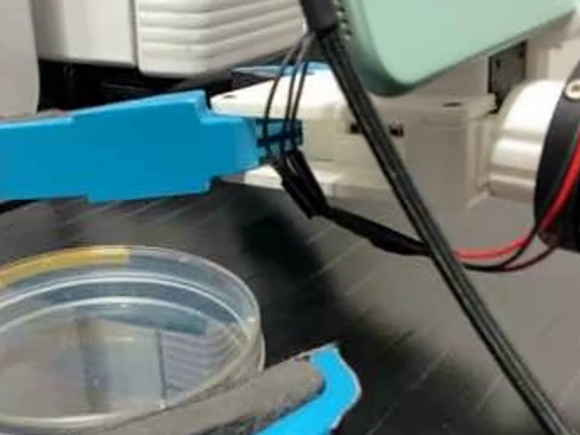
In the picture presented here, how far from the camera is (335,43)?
0.456ft

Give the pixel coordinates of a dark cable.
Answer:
[494,341]

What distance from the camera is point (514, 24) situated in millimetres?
188

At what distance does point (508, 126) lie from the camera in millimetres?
208

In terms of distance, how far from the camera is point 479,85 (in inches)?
8.31

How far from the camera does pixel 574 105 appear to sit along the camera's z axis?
0.615ft

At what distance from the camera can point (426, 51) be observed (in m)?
0.158

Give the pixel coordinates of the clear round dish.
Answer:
(90, 347)

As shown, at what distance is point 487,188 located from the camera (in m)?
0.220

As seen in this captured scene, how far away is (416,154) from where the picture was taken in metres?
0.217

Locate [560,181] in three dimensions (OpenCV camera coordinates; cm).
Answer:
(6.4, -0.8, 18.8)
